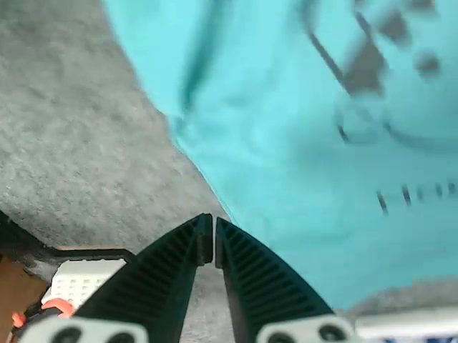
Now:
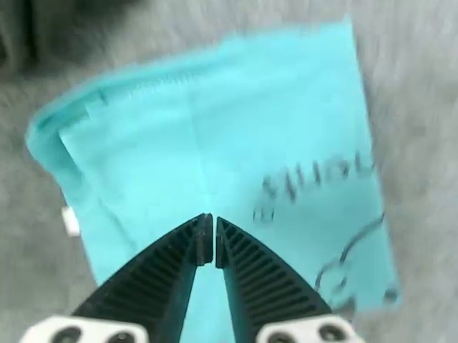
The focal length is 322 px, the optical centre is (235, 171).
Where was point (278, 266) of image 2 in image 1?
on the gripper
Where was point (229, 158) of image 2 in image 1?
out of view
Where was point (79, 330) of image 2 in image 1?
on the gripper
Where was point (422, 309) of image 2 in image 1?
out of view
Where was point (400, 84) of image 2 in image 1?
out of view
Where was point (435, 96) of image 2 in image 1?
out of view
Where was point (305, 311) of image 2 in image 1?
on the gripper
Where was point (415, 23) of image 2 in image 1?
out of view
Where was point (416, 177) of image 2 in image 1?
out of view
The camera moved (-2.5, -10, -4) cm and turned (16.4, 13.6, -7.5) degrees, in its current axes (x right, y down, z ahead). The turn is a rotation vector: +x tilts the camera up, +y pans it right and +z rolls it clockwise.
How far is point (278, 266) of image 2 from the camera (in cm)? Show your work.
Match in image 1: it moves with the camera, so can't triangulate
Estimated depth ≈ 10.2 cm
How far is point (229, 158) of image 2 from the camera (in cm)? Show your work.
Match in image 1: out of view, so can't triangulate
Estimated depth ≈ 16.8 cm
